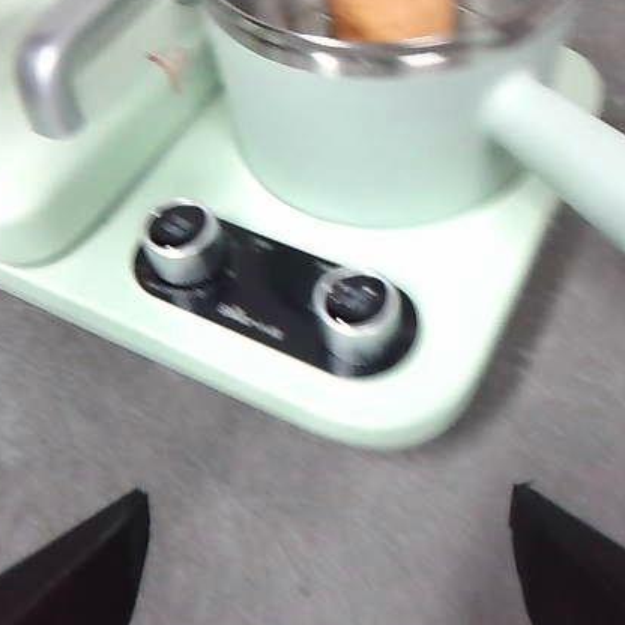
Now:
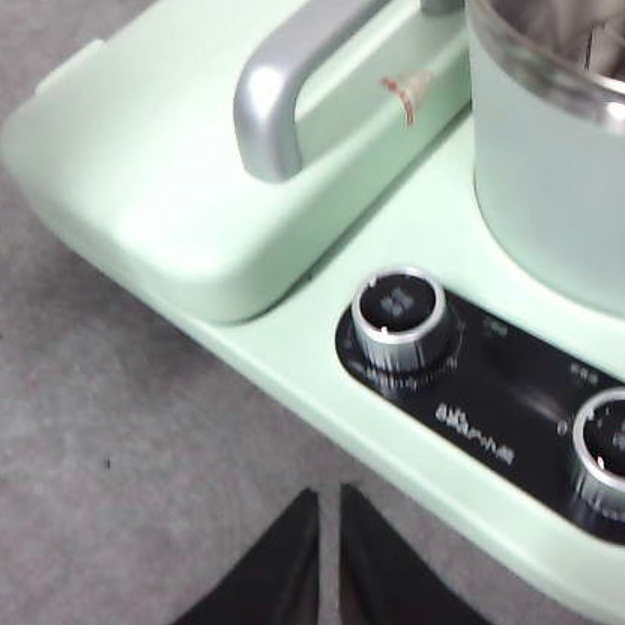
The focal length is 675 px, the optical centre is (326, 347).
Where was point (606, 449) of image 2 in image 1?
[341, 311]
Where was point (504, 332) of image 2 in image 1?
[269, 247]
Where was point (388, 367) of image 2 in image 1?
[178, 282]
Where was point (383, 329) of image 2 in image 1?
[168, 247]
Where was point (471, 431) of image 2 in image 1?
[248, 321]
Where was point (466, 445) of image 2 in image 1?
[247, 331]
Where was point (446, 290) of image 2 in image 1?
[219, 218]
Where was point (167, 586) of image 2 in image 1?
[5, 505]
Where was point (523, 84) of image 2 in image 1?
[249, 46]
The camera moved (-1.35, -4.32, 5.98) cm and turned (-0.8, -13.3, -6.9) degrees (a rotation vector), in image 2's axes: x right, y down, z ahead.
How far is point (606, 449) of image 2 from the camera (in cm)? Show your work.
Same point in image 1: (341, 311)
Lens distortion: small
Corrected for the turn = (341, 311) rotated by (0.8, 13.3, 6.9) degrees = (506, 312)
Shift in y = 312 - 449 = -137 px
Pixels from centre = 312 - 347 = -35 px
Depth = (focal length * move down - pixels from centre * move ahead) / shift = (675 * (-4.32) - (-35) * 5.98) / (-137) = (-2916 - (-209.3)) / (-137) = -2706.7 / (-137) = 19.8 cm
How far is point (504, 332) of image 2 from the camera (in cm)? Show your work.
Same point in image 1: (269, 247)
Lens distortion: small
Corrected for the turn = (269, 247) rotated by (0.8, 13.3, 6.9) degrees = (439, 240)
Shift in y = 240 - 332 = -92 px
Pixels from centre = 240 - 347 = -107 px
Depth = (focal length * move down - pixels from centre * move ahead) / shift = (675 * (-4.32) - (-107) * 5.98) / (-92) = (-2916 - (-639.86)) / (-92) = -2276.14 / (-92) = 24.7 cm
